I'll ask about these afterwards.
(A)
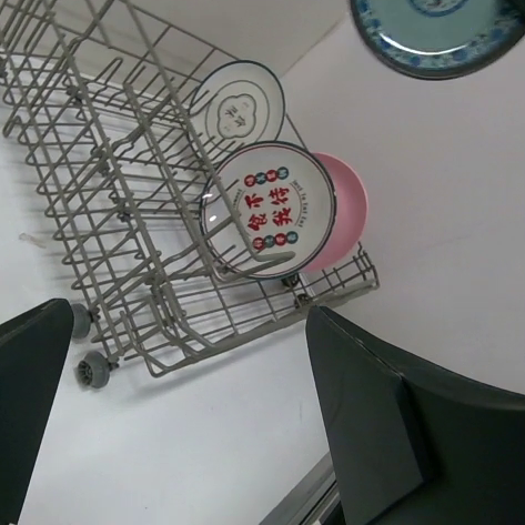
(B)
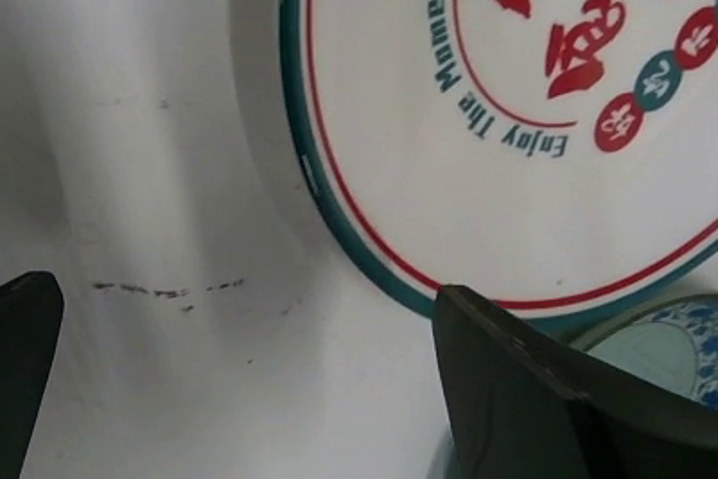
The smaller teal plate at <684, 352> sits 22 cm from the gripper's fingertips.
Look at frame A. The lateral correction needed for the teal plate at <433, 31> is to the right.
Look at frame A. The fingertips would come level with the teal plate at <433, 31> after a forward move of 28 cm.
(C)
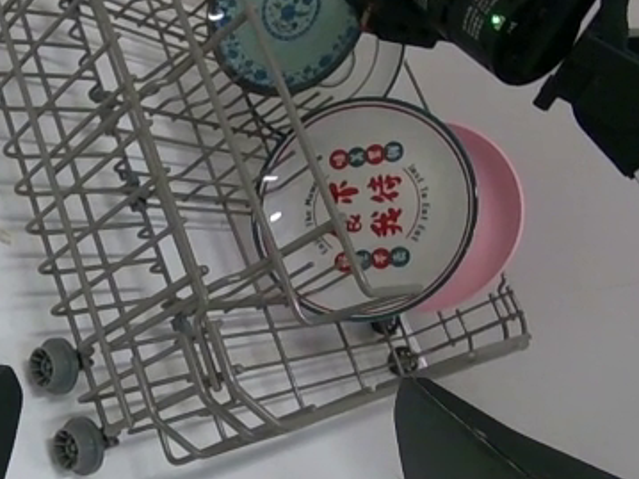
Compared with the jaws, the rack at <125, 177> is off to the left.
